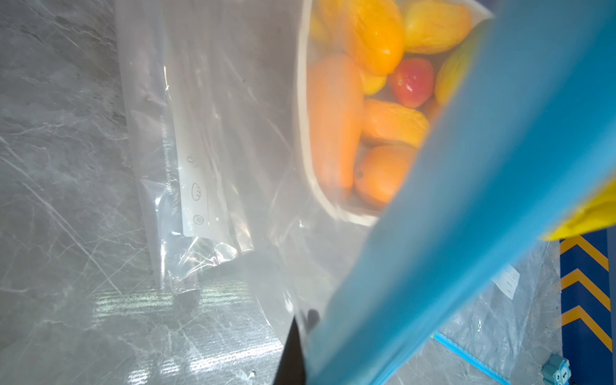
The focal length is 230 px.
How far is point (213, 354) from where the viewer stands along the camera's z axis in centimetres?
25.1

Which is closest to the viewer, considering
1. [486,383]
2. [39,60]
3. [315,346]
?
[315,346]

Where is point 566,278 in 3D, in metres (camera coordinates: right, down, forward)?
(0.657, 0.204, 0.595)

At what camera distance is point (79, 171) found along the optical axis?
8.34 inches

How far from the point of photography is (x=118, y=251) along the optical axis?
0.726 feet

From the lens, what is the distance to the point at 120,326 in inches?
8.69

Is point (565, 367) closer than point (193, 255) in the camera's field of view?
No

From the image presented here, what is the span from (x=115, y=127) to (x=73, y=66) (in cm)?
5.9

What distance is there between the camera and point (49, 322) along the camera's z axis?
0.662 ft

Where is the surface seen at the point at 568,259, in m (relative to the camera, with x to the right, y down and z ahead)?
(0.661, 0.159, 0.592)

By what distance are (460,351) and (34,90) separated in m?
0.630

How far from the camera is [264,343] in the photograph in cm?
27.2

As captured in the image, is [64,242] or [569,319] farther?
[569,319]

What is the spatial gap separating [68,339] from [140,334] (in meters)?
0.053

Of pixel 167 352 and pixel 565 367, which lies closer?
pixel 167 352

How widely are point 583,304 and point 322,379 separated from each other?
0.865 metres

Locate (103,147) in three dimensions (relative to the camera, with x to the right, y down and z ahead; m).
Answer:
(-0.190, -0.040, 0.219)

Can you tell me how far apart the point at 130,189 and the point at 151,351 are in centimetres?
14.9

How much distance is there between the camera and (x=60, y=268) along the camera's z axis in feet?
0.673

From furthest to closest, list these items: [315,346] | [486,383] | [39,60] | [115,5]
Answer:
[486,383] > [115,5] > [39,60] > [315,346]

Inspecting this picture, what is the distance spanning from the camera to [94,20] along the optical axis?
21.9 cm

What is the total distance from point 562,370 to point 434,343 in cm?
37.5

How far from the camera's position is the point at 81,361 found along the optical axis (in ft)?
0.687
